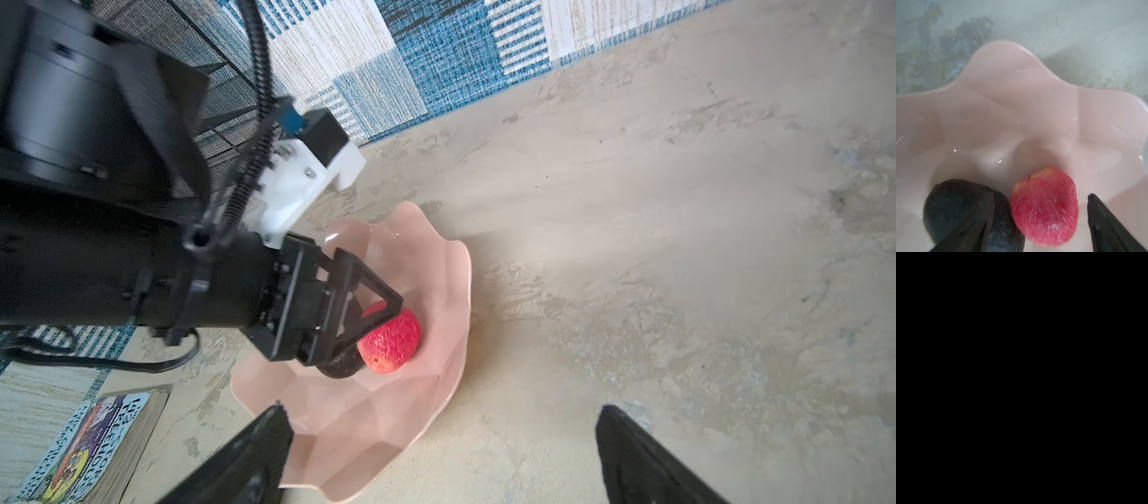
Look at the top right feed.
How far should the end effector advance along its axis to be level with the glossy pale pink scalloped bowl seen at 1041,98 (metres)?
0.050 m
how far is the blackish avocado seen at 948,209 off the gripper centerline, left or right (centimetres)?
left by 6.7 cm
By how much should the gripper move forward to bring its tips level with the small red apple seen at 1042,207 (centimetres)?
0.9 cm
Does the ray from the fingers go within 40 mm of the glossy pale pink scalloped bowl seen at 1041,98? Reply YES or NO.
NO
